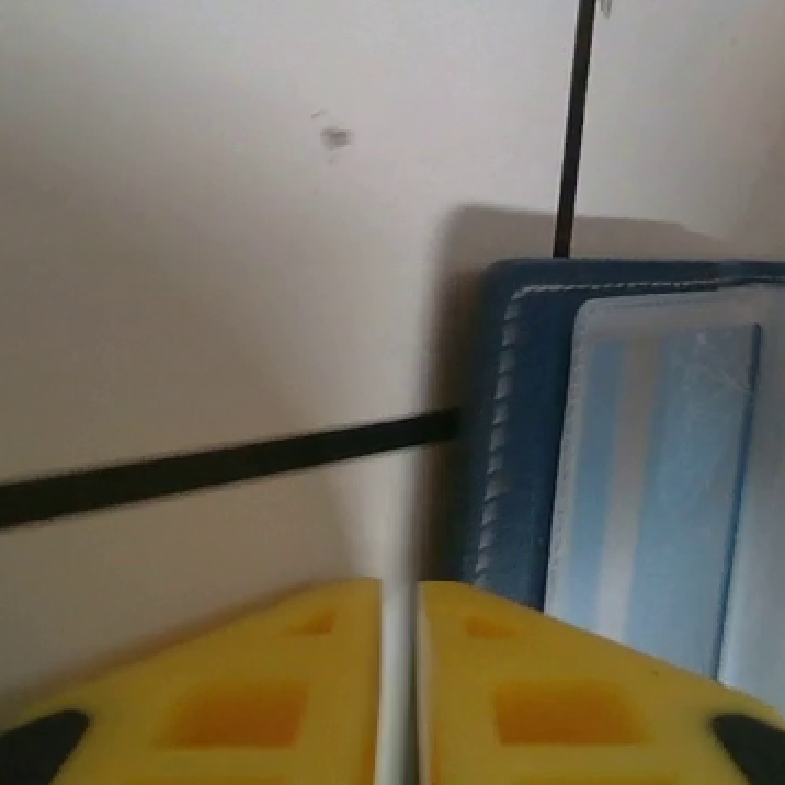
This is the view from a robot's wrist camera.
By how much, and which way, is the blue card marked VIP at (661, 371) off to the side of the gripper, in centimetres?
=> right 3.7
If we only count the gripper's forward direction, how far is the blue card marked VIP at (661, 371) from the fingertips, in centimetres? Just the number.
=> 3.6
